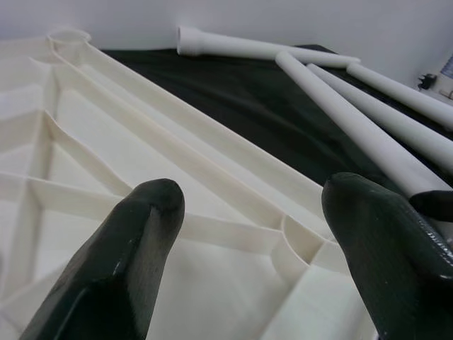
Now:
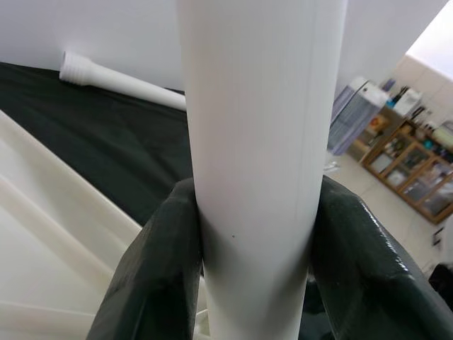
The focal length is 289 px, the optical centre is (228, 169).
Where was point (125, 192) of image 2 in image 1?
[248, 136]
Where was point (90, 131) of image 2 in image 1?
[209, 91]
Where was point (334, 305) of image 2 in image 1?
on the gripper
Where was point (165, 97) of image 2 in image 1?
[273, 51]
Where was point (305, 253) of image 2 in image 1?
on the gripper
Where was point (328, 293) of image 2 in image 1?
on the gripper
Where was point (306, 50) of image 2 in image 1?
out of view
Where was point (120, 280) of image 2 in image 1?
on the gripper
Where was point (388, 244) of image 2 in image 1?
on the gripper
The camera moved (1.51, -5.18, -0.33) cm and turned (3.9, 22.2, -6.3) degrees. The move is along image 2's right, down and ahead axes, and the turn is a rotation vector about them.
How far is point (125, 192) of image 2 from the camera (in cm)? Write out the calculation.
In image 1: (248, 136)
Lens distortion: small
Corrected for the turn = (248, 136) rotated by (-3.9, -22.2, 6.3) degrees = (136, 151)
Shift in y = 151 - 192 = -41 px
Pixels from centre = 151 - 169 = -18 px
Depth = (focal length × move down - pixels from centre × move ahead) / shift = (289 × (-5.18) - (-18) × (-0.33)) / (-41) = (-1497.02 - 5.94) / (-41) = -1502.96 / (-41) = 36.7 cm
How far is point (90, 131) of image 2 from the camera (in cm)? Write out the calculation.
In image 1: (209, 91)
Lens distortion: small
Corrected for the turn = (209, 91) rotated by (-3.9, -22.2, 6.3) degrees = (98, 97)
Shift in y = 97 - 131 = -34 px
Pixels from centre = 97 - 169 = -72 px
Depth = (focal length × move down - pixels from centre × move ahead) / shift = (289 × (-5.18) - (-72) × (-0.33)) / (-34) = (-1497.02 - 23.76) / (-34) = -1520.78 / (-34) = 44.7 cm
